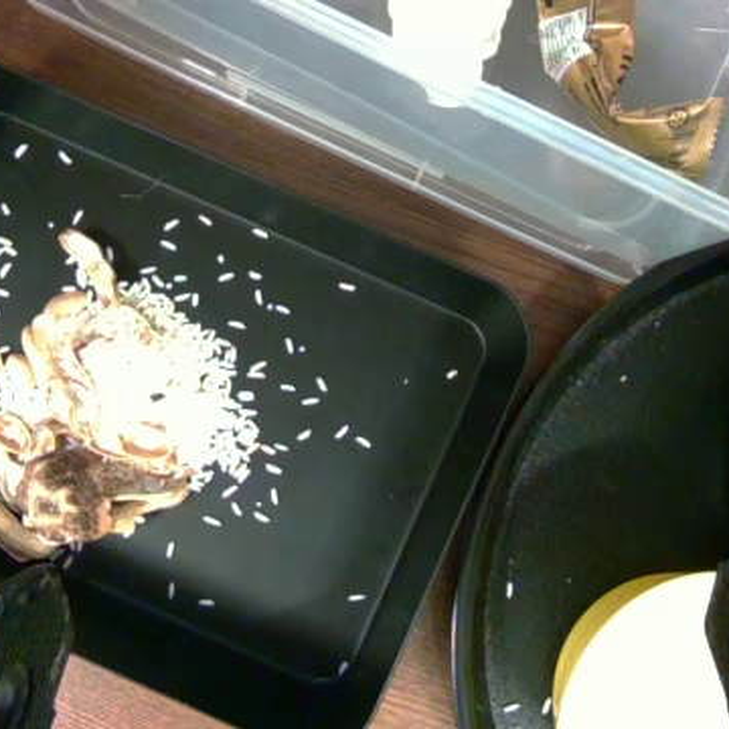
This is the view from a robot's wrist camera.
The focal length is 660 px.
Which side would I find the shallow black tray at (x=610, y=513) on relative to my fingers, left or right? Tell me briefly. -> Right, I think.
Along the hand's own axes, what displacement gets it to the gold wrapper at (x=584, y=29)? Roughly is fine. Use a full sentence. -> Move the gripper 8 cm right, 8 cm up and 23 cm forward.
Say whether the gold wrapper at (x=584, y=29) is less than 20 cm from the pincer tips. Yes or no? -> no
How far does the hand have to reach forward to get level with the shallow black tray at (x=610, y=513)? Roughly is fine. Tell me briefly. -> 16 cm more.
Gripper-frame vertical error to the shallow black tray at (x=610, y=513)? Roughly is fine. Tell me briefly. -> Move the gripper 11 cm down.
